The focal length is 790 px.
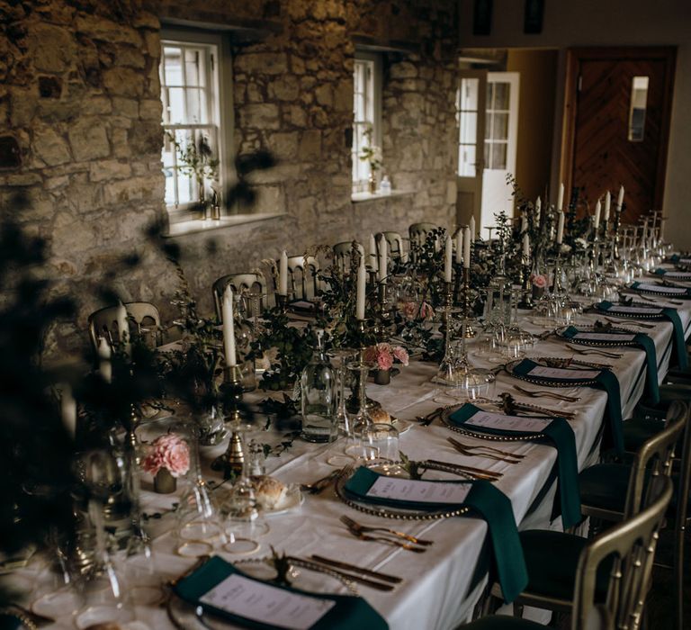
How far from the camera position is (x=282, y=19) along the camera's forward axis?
19.2ft

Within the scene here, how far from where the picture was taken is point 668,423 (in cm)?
191

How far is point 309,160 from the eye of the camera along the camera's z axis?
6359 millimetres

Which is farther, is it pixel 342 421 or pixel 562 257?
pixel 562 257

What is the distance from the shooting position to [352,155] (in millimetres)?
7301

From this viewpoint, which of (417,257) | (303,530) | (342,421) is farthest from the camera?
(417,257)

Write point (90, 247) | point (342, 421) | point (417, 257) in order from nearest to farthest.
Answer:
point (342, 421) < point (417, 257) < point (90, 247)

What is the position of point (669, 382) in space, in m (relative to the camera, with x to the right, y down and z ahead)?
(1.66, 0.35, 4.03)

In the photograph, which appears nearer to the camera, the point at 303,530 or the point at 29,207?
the point at 29,207

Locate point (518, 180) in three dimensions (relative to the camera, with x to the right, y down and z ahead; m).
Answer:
(2.26, -1.76, 10.31)

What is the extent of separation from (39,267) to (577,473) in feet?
5.98

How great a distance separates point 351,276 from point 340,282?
5cm

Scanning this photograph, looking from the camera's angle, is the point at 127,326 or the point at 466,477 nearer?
the point at 466,477

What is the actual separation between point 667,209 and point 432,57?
2.83 m

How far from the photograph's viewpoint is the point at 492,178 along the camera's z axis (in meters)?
9.90

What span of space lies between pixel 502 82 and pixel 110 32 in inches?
239

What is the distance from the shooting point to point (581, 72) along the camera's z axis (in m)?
8.18

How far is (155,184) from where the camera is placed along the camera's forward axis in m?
4.82

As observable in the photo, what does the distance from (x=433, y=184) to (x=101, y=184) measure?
4.55 m

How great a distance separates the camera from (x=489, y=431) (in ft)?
7.15

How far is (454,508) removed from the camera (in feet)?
5.57

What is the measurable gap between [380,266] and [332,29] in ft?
11.9

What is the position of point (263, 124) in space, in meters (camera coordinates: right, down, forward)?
(-0.61, -1.41, 5.84)
